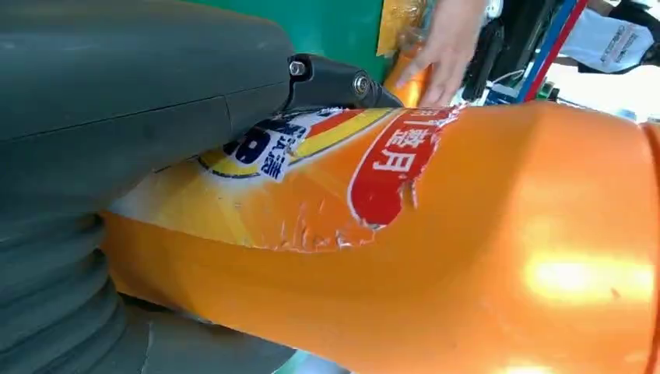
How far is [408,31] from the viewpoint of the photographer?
46.1 cm

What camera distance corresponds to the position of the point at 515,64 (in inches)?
33.22

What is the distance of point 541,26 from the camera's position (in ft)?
2.700
